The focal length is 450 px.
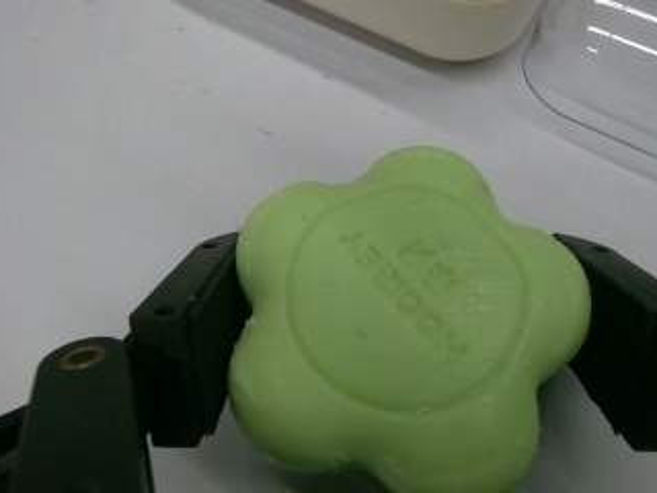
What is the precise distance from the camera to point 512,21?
0.118 metres

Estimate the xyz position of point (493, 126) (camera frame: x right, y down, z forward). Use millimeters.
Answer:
(48, -35, 127)

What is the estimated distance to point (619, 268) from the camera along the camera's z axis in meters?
0.074

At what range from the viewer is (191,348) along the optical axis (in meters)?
0.067

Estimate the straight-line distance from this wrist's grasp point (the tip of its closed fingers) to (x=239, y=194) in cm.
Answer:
4.7

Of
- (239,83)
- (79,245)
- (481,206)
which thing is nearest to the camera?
(481,206)

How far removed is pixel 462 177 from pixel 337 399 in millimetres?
39

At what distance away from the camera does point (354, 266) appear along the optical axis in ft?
0.209

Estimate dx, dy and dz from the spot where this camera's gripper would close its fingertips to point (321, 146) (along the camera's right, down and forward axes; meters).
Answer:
(-0.018, -0.035, 0.016)

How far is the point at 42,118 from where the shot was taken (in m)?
0.137

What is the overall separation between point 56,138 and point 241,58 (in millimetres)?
59

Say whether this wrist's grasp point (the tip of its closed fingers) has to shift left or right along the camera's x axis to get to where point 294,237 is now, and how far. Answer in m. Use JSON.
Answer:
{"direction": "left", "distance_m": 0.021}

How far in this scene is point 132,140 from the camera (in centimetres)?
13.2

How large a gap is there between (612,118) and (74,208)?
15.3cm

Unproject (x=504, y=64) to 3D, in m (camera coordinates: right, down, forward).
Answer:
(0.055, -0.057, 0.136)

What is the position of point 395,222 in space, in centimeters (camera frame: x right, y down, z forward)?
(1.0, -0.3, 6.5)

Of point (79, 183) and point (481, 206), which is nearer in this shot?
point (481, 206)

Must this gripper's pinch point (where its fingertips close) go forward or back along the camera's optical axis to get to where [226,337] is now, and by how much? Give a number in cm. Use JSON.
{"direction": "back", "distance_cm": 3.3}

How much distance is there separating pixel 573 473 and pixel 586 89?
0.350 feet

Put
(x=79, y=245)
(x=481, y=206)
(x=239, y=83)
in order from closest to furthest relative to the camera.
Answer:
(x=481, y=206) → (x=79, y=245) → (x=239, y=83)

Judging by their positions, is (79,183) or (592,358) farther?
(79,183)

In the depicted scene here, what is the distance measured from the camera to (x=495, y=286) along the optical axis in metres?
0.061

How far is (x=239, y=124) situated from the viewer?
0.435ft

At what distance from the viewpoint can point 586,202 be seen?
4.52 inches

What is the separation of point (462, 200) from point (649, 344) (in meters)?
0.036

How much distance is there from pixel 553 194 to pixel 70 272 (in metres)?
0.126

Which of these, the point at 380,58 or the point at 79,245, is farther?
the point at 380,58
